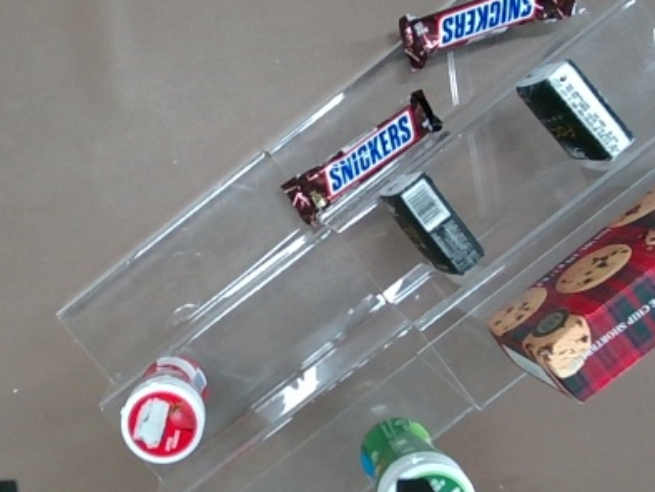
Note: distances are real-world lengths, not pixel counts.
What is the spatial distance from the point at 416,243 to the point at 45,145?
0.324m

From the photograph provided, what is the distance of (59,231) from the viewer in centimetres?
55.5

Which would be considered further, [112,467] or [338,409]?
[112,467]

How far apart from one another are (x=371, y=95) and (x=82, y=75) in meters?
0.249

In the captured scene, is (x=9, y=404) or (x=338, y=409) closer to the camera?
(x=338, y=409)

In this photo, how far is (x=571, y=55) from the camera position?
542 millimetres

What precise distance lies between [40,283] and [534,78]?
1.394ft

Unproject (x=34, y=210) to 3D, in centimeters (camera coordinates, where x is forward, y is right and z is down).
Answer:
(55.1, -25.4, -3.1)

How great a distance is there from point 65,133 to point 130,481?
316 millimetres

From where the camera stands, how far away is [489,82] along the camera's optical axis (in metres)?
0.586

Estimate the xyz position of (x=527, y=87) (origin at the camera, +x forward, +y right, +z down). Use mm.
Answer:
(473, 136, -109)

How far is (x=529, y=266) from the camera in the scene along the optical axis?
0.550 meters

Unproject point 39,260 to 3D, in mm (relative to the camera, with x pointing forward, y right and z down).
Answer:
(554, -252, 12)

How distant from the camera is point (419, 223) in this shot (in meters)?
0.440

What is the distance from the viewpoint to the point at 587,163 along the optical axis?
514 mm

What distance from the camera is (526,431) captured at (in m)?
0.621

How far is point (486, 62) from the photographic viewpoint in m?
0.586

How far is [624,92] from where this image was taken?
22.36 inches

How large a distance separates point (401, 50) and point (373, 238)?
0.537 ft

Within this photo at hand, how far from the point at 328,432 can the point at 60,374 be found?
24.9cm

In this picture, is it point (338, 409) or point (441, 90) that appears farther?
point (441, 90)
